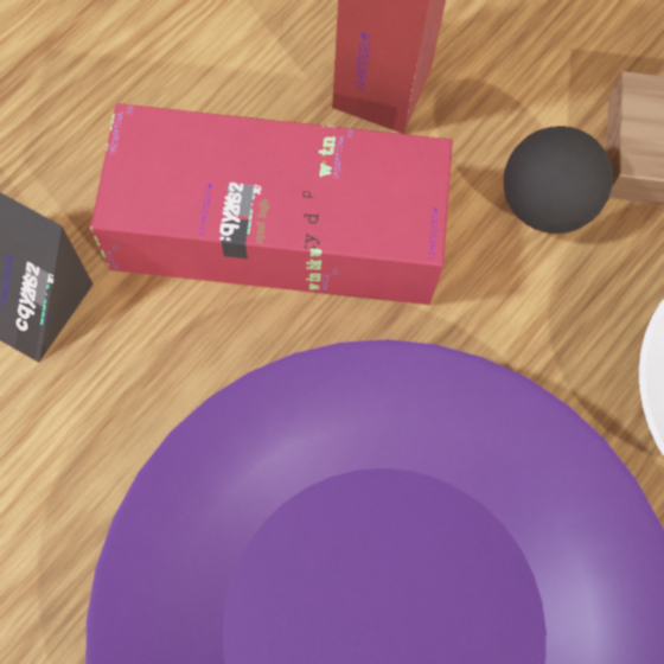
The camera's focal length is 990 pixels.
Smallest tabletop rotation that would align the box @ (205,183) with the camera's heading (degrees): 89 deg
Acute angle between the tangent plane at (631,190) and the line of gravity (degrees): 0 deg
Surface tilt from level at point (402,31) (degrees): 90 deg
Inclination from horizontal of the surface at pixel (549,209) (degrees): 63 deg
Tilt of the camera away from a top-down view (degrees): 19 deg
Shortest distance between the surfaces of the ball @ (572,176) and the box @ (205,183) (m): 0.022 m
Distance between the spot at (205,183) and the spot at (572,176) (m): 0.128 m
